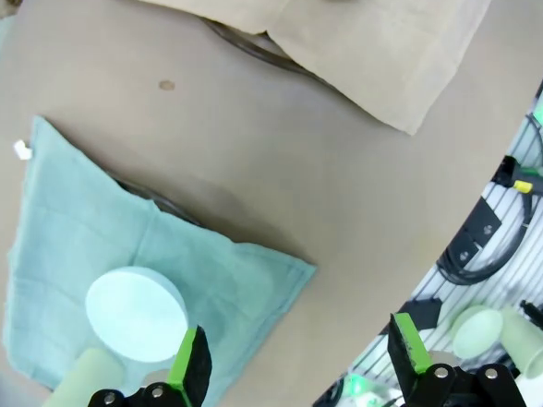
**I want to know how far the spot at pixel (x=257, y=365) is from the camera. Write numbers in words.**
Forty centimetres.

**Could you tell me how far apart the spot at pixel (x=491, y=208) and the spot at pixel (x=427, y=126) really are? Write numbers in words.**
Twenty-nine centimetres.

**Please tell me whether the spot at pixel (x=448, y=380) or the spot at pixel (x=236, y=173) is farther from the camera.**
The spot at pixel (x=236, y=173).

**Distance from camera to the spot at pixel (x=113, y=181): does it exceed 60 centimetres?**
No.

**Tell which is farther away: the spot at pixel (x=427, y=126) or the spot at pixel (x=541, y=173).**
The spot at pixel (x=541, y=173).

